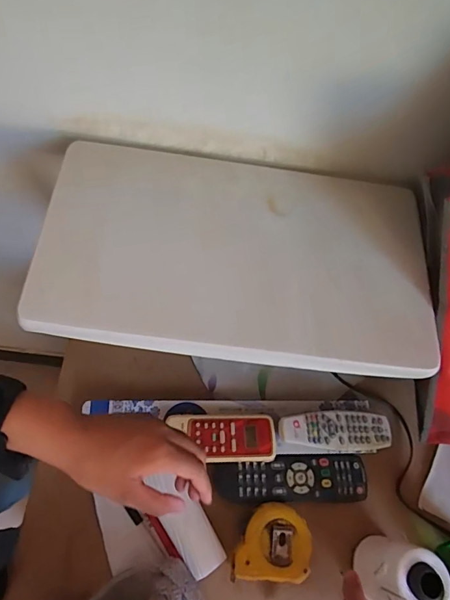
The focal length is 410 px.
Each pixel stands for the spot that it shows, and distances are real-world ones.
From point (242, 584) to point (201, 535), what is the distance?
0.235 feet

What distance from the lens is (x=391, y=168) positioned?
40.3cm

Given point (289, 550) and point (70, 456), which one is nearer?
point (70, 456)

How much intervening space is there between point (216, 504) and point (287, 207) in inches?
13.70

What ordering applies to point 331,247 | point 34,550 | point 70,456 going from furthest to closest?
1. point 34,550
2. point 331,247
3. point 70,456

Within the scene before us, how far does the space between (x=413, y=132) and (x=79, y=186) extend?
0.311 metres

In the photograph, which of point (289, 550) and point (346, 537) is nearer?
point (289, 550)

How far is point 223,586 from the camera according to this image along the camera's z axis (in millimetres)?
462

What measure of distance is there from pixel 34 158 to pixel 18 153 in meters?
0.017

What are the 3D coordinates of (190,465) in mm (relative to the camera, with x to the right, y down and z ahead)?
(-30, 144, 356)

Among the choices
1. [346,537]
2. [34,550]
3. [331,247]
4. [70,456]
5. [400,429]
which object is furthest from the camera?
[400,429]

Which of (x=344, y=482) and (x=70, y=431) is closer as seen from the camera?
(x=70, y=431)

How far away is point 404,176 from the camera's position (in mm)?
407

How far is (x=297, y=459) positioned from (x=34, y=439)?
319mm

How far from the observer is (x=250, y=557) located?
1.465ft

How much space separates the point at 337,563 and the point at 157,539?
21.3cm

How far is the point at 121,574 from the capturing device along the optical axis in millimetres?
442

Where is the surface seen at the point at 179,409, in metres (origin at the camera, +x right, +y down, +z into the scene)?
(-0.057, 0.137, 0.515)

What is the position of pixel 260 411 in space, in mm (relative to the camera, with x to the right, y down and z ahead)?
(45, 142, 526)

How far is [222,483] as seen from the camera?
0.488 metres

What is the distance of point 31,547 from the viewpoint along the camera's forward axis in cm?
45.3

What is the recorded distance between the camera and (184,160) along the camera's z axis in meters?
0.409

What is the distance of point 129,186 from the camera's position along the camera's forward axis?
0.392 meters
